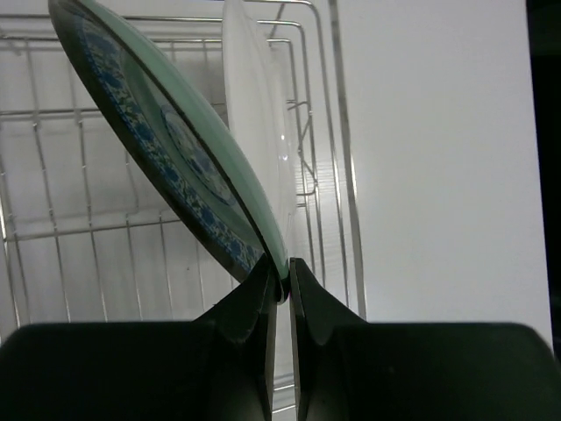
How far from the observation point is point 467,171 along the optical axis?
447 millimetres

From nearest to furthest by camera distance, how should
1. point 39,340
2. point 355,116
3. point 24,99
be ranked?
point 39,340
point 24,99
point 355,116

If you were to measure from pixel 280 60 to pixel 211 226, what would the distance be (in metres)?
0.28

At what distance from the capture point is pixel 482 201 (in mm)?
455

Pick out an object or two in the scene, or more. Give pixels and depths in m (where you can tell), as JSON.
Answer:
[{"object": "dish rack", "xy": [340, 132], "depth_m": 0.398}, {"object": "blue patterned plate", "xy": [175, 149]}, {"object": "standing white plate", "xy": [259, 114]}]

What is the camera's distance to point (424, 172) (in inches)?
16.92

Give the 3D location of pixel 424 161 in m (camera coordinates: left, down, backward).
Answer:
(-0.172, -0.066, -0.429)

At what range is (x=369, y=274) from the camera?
0.41 m

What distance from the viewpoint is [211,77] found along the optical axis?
0.36m

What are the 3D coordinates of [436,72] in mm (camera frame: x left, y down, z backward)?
(-187, -179, -430)

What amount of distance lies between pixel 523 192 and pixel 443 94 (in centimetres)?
18.2

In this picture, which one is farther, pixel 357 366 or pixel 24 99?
pixel 24 99

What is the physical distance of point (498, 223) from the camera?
1.519 ft

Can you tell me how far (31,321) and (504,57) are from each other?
2.073 feet

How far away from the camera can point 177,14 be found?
0.35 meters

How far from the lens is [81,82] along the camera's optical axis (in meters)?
0.33

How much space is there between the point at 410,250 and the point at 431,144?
0.14 metres

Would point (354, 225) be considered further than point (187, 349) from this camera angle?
Yes
